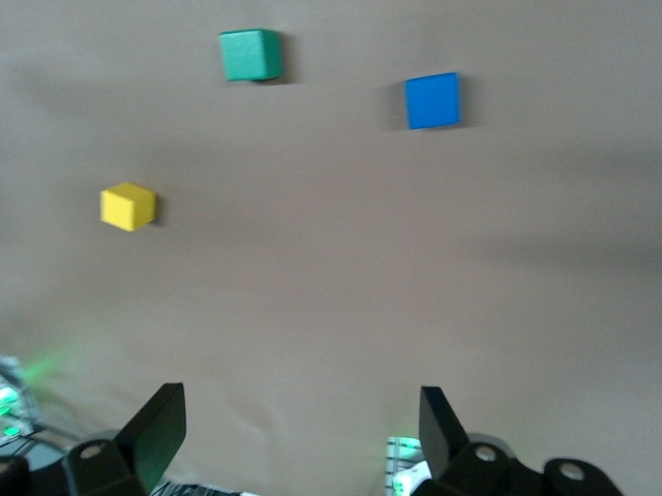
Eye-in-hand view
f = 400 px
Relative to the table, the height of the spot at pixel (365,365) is 0.000 metres.
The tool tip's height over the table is 0.373 metres.
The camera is 0.489 metres above the table.
